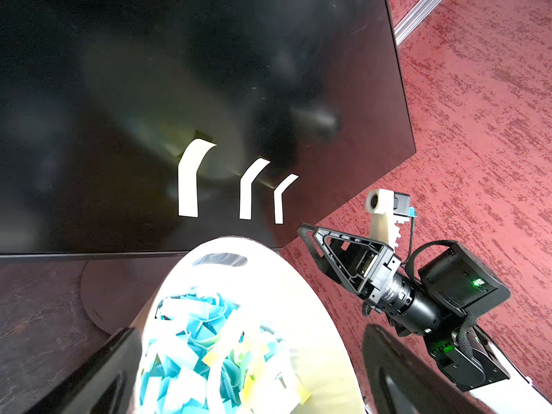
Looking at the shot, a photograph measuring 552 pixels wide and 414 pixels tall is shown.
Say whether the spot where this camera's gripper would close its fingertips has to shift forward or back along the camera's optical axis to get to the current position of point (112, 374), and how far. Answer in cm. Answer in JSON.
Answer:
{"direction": "back", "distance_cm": 2.3}

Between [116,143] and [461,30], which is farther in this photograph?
[461,30]

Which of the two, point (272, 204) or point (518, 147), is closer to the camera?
point (272, 204)

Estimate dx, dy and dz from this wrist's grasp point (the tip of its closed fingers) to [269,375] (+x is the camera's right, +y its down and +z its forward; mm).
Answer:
(1, 140, 187)

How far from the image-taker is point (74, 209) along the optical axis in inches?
7.23

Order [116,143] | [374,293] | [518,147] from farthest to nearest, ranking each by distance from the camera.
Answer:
[518,147], [374,293], [116,143]

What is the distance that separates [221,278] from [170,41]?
275 mm

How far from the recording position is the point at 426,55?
0.744 meters

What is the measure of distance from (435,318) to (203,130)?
36.4 centimetres

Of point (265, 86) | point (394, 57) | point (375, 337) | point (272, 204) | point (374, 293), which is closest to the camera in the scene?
point (375, 337)

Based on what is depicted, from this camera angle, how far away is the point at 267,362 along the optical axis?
0.288 meters

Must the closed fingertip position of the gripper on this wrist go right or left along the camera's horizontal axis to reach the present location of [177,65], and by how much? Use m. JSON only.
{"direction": "left", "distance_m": 0.051}

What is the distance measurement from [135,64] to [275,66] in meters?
0.094

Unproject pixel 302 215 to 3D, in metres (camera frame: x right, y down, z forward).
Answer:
(0.049, 0.015, 0.460)

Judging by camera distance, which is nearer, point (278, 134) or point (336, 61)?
point (336, 61)

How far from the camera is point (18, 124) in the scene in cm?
11.8

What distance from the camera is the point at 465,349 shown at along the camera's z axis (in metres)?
0.316

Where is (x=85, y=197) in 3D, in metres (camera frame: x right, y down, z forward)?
(-0.161, -0.008, 0.179)

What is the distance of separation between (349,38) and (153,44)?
143 mm

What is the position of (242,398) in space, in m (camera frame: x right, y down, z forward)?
(-0.037, 0.190, 0.244)

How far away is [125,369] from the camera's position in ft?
0.262

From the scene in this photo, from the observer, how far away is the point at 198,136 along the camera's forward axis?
0.187 meters

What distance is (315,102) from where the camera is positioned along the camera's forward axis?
0.734ft

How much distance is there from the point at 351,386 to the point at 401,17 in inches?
35.42

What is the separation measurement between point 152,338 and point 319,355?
218mm

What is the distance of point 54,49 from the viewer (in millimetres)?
102

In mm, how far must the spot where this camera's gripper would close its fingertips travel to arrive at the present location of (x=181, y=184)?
142
